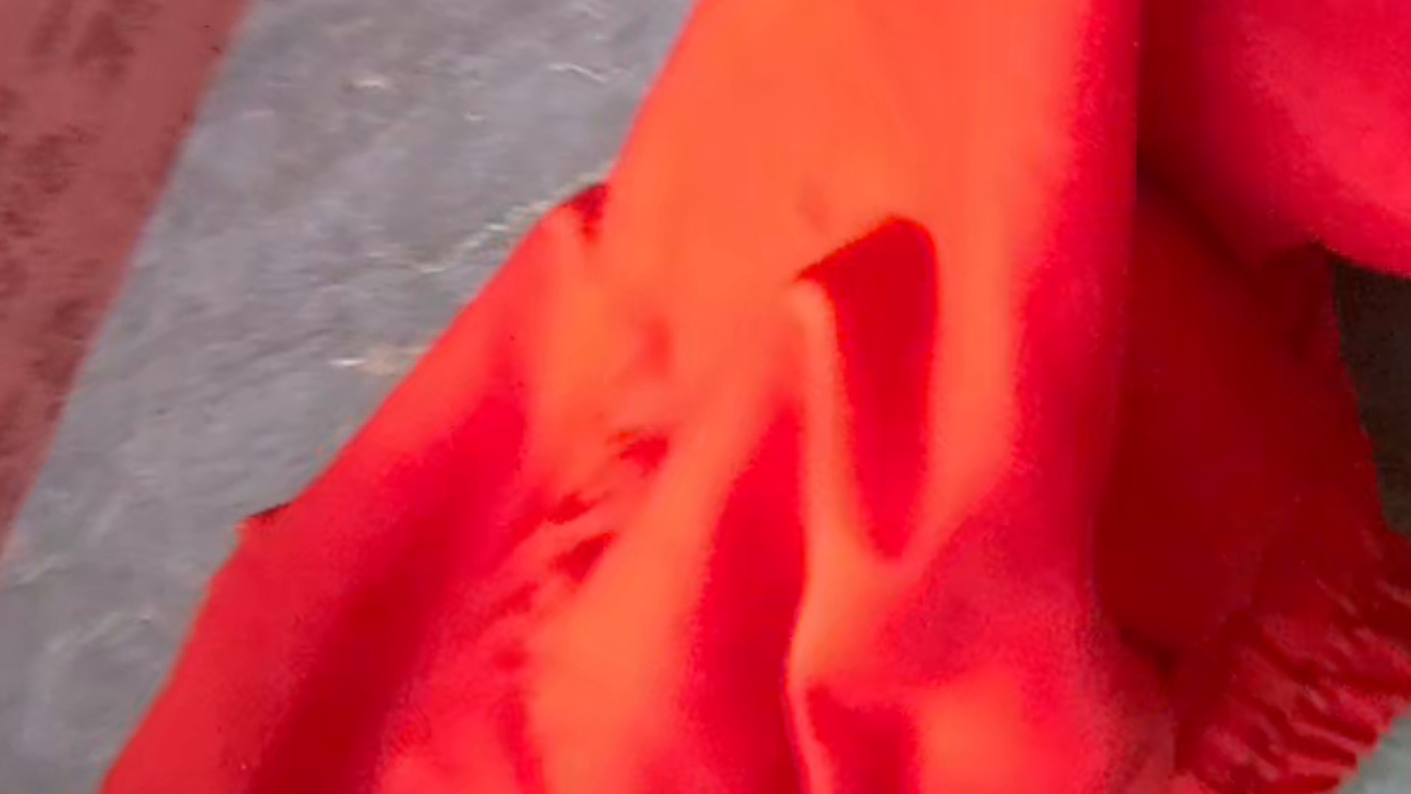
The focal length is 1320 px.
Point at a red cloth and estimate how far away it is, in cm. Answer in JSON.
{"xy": [843, 620], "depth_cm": 15.2}
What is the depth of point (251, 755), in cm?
29.2
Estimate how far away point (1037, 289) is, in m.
0.135
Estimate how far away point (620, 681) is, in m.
0.190
